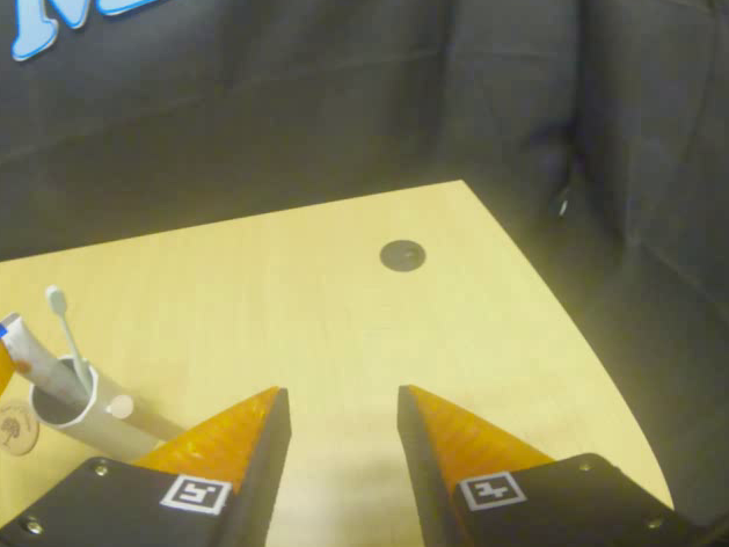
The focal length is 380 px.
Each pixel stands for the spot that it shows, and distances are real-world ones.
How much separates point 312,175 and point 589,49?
0.454 metres

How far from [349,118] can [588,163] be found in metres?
0.358

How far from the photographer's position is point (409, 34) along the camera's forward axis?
0.399 metres

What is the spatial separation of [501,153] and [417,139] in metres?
0.138

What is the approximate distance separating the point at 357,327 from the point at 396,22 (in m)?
0.417

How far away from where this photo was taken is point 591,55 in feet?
1.209

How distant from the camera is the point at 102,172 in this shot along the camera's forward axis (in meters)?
0.440

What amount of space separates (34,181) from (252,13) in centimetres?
44.9

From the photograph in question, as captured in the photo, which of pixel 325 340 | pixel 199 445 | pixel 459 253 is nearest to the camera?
pixel 199 445

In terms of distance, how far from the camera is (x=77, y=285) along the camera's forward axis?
40.3 cm

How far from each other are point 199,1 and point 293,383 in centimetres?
48.0

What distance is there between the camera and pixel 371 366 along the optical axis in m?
0.326

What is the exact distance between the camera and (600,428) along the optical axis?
263 mm

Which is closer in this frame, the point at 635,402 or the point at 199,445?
the point at 199,445

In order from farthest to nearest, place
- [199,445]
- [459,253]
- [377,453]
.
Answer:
[459,253]
[377,453]
[199,445]

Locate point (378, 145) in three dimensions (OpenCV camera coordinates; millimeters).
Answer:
(22, -204, 511)

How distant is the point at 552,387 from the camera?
0.987 feet

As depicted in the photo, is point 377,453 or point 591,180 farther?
point 591,180

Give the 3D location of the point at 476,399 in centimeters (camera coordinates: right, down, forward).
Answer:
(9.7, 12.1, 30.0)

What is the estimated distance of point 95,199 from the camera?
46.8cm

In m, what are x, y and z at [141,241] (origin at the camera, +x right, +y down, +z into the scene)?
(-0.313, -0.049, 0.473)

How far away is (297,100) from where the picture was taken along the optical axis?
43.6cm

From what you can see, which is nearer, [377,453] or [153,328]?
[377,453]
